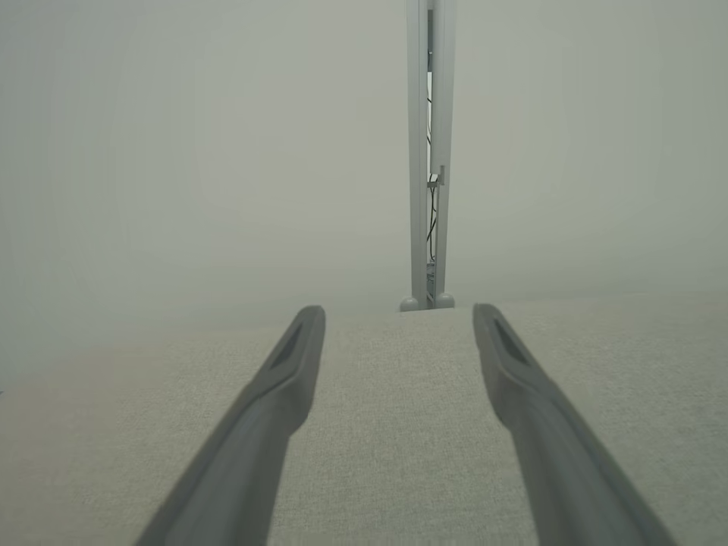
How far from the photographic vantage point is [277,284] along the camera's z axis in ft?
2.453

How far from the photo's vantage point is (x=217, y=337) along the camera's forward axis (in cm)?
46.0

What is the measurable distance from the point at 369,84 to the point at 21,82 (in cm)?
53.7

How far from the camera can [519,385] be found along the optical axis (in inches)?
2.80

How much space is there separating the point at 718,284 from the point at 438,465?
0.863 meters

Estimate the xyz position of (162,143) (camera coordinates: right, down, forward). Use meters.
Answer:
(-0.327, -0.211, 0.649)

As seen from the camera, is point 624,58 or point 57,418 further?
point 624,58

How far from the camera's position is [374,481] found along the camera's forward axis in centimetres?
24.3

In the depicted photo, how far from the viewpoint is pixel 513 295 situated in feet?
2.469

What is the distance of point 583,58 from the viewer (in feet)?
1.909

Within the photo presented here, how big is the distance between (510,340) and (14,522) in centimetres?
34.7

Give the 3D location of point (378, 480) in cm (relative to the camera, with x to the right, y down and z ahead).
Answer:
(0.9, 13.9, 24.2)

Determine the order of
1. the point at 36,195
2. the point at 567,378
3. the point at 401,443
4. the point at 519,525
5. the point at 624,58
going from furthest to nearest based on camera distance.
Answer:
1. the point at 36,195
2. the point at 624,58
3. the point at 567,378
4. the point at 401,443
5. the point at 519,525

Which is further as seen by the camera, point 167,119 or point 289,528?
point 167,119

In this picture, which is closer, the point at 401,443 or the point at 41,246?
the point at 401,443

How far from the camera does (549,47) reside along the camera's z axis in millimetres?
579

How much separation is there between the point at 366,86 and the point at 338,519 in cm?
59.1

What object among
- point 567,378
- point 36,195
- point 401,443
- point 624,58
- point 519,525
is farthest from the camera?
point 36,195

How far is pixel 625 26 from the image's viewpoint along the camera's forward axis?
0.559 m

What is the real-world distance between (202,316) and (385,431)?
1.978 feet

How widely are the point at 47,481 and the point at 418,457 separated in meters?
0.272

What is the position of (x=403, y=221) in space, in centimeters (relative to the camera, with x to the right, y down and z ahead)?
(7.3, -9.6, 69.4)

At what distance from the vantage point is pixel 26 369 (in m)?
0.835
